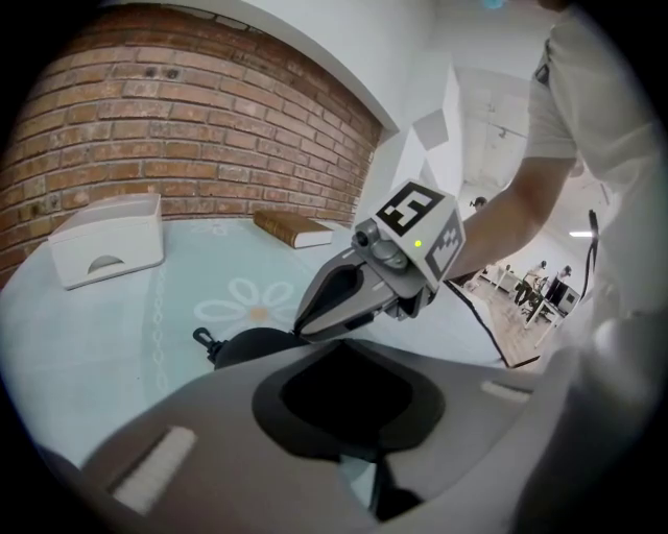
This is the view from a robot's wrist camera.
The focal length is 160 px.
<question>i need the depth for the surface at [351, 214]</question>
<answer>1020 mm</answer>
<question>How far away from the viewer does the case at [251, 341] sit?</question>
<answer>113 mm</answer>
<question>Give the depth of the surface at [444, 136] relative to the camera.</question>
<answer>781 mm</answer>
<question>Is the brown book at [296, 229] in excess of 300 mm from the lens? (Y/N)</question>
<answer>Y</answer>
<question>So how far away from us is the surface at [239, 312] in this picture?</question>
<answer>173 mm</answer>
<question>Estimate depth: the surface at [326, 159].</question>
<answer>674 mm</answer>
<question>Between the case at [251, 341] and the surface at [444, 136], how far is it?</question>
<answer>1426 mm</answer>
